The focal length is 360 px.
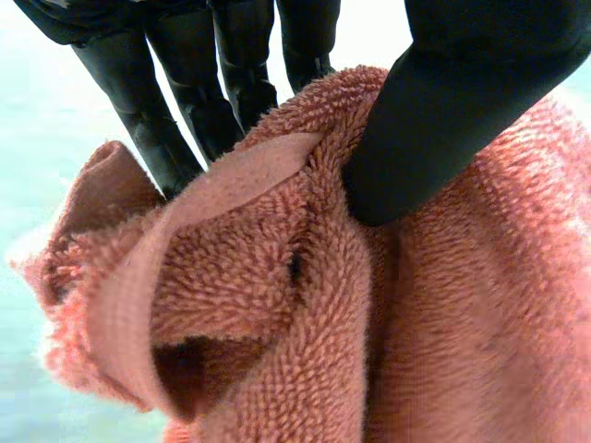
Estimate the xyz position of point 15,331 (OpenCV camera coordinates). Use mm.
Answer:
(-413, 158, 527)

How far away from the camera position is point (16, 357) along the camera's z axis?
521 millimetres

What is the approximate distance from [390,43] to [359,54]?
0.075 m

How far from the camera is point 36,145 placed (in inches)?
23.01

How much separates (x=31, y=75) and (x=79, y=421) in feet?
1.839

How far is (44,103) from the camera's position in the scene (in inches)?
23.63

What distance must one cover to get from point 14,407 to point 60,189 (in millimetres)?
323

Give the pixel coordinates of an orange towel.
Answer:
[305,305]

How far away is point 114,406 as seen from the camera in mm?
530

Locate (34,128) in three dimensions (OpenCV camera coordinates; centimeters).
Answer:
(-43.0, -15.8, 58.9)

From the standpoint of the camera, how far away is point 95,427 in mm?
521

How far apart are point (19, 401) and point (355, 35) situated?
84.7cm

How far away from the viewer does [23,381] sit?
1.696 feet

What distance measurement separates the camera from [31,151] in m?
0.581

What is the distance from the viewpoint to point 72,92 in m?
0.612
